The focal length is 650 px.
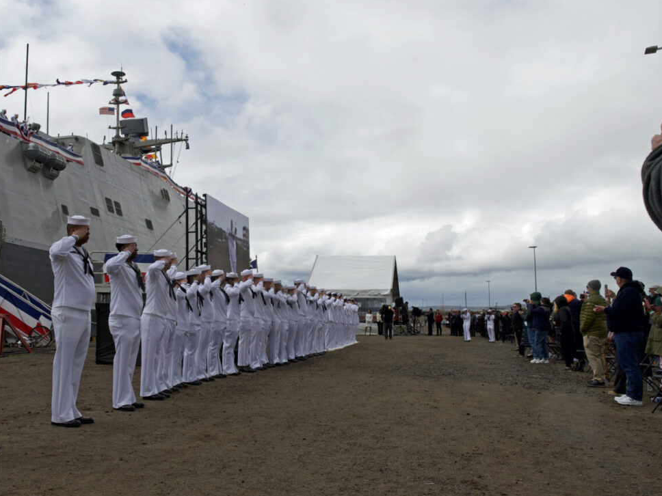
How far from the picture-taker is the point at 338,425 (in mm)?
6051

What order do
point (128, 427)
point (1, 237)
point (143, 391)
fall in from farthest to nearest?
point (1, 237)
point (143, 391)
point (128, 427)

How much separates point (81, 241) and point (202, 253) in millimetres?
12299

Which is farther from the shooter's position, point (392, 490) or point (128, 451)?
point (128, 451)

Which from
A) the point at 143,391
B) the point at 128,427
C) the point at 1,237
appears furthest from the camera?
the point at 1,237

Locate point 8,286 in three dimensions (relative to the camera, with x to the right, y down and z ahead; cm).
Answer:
(-683, 83, 1315)

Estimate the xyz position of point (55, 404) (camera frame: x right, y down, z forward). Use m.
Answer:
(-2.54, 1.45, 5.79)

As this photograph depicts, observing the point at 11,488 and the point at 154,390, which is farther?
the point at 154,390

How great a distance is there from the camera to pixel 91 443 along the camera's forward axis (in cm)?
503

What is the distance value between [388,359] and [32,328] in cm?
837

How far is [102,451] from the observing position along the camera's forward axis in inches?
187

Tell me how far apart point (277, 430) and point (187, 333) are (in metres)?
4.52

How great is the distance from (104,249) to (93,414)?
43.0 feet

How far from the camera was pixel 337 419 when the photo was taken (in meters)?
6.44

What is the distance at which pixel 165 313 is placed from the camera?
8.32 metres

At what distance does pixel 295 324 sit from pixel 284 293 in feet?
4.65

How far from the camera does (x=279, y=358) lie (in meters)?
15.9

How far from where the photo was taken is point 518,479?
4319 millimetres

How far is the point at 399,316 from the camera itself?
3790 centimetres

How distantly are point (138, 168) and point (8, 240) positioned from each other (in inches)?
345

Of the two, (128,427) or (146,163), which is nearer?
(128,427)

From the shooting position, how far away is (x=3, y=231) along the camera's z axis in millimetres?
14687

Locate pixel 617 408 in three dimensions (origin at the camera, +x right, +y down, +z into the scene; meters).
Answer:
(3.28, 1.86, 8.03)
